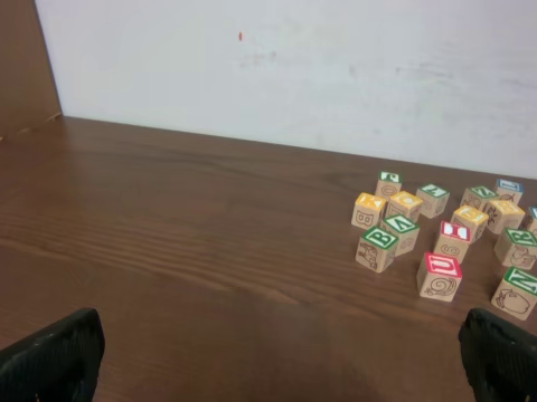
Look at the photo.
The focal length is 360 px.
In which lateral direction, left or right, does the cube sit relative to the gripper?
right
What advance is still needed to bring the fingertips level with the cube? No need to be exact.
261 mm
